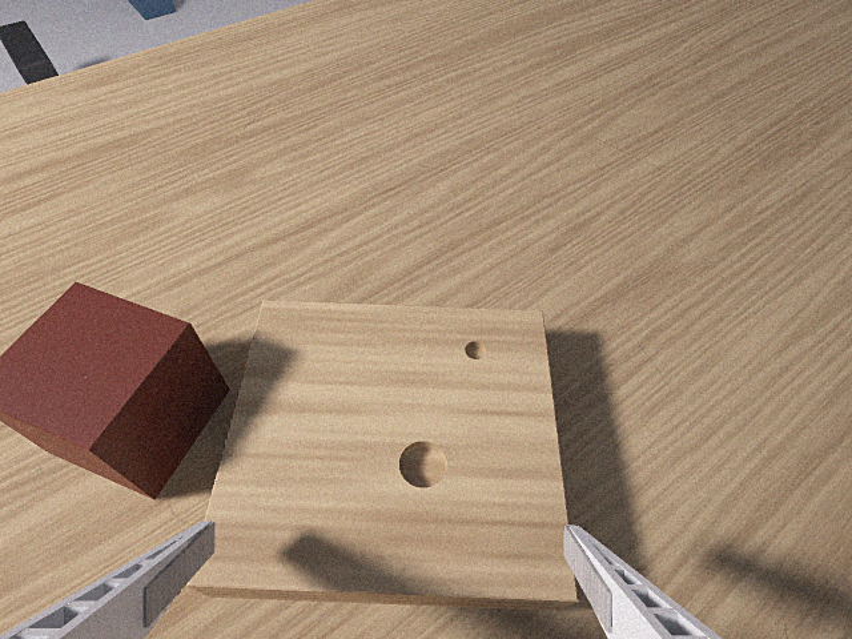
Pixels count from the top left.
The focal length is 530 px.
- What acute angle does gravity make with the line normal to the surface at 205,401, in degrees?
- 90°.
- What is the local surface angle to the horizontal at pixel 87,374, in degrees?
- 0°.
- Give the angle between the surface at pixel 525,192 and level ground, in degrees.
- 0°.
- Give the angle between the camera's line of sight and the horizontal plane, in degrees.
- 55°.
